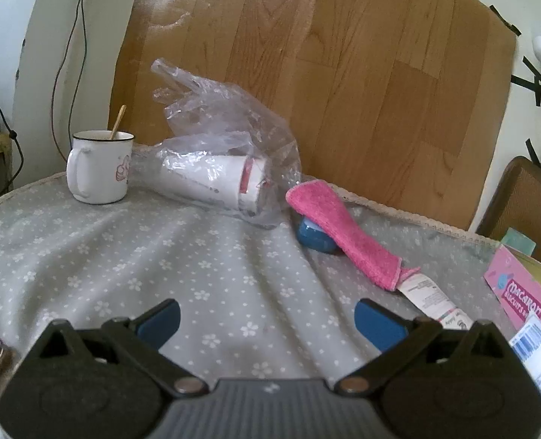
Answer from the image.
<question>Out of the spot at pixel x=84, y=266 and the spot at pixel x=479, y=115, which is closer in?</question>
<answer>Should be the spot at pixel x=84, y=266.</answer>
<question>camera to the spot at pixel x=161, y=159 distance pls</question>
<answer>14.0 inches from the camera.</answer>
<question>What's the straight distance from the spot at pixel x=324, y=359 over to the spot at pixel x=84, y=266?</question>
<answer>About 7.8 inches apart.</answer>
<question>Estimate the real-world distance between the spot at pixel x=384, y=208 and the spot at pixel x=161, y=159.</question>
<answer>Somewhere around 14.3 inches.</answer>
